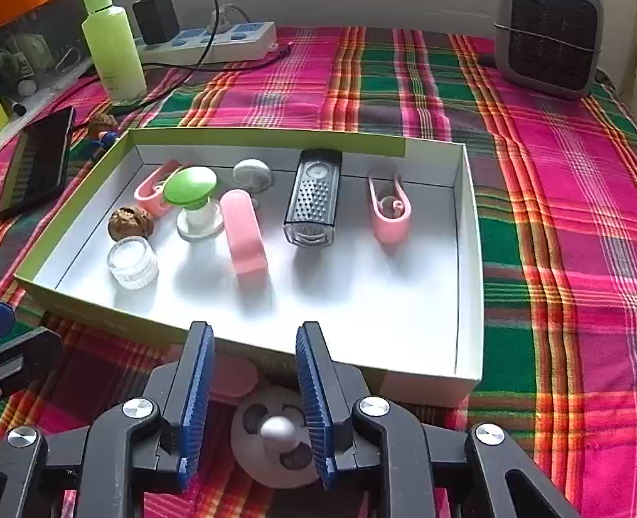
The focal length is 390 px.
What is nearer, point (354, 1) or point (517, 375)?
point (517, 375)

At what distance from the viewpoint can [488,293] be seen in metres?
0.195

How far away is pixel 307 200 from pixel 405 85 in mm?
208

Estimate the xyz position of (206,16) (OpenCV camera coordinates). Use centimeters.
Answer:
(-17.2, -40.3, 53.0)

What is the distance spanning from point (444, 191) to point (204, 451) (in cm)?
20.4

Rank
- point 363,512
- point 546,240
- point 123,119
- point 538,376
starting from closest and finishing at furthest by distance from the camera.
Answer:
point 363,512 < point 538,376 < point 546,240 < point 123,119

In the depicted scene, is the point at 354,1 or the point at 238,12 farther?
the point at 354,1

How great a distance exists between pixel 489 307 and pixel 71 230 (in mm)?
255

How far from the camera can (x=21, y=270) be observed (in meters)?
0.174

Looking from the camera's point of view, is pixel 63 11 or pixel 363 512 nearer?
pixel 363 512

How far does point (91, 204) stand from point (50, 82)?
16.85 inches

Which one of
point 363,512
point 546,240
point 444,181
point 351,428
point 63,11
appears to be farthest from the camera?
point 63,11

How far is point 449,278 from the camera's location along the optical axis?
0.201 m

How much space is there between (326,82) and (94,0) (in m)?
0.252

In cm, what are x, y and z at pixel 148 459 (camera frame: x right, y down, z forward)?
(-3.2, 4.1, 6.5)

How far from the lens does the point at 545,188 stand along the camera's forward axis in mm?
241

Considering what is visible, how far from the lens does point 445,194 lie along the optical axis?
240 mm

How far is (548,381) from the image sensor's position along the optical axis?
0.161 m

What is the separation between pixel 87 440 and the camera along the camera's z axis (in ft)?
0.205

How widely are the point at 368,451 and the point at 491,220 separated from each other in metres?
0.192

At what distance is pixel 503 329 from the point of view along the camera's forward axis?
0.594 ft

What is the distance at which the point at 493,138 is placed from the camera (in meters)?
0.275

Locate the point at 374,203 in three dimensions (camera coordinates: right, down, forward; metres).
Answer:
(0.032, -0.031, 0.214)
